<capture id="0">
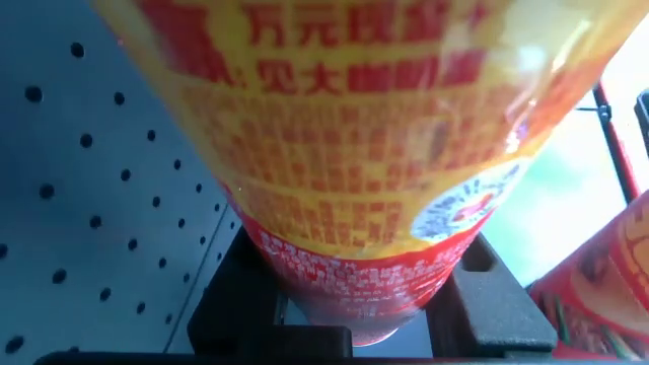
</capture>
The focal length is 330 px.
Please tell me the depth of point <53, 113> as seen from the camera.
around 12.0 cm

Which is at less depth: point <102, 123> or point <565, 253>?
point <102, 123>

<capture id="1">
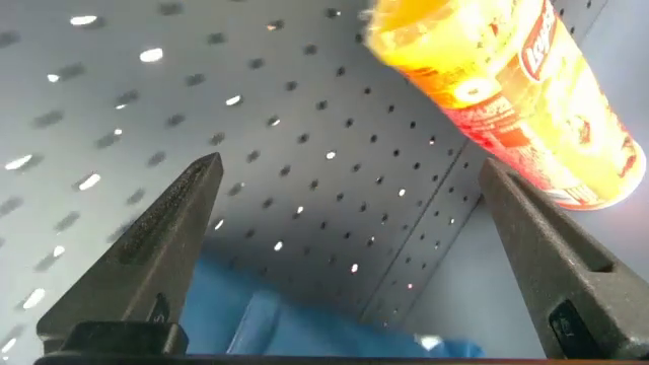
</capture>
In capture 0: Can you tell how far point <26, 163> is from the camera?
around 11.3 cm

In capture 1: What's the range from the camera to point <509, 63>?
around 14.3 cm

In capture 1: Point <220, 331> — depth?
around 19.3 cm

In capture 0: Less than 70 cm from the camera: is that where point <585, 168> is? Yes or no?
yes

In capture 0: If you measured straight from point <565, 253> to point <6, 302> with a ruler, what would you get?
around 31.7 cm

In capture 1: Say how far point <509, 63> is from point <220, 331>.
around 20.5 cm

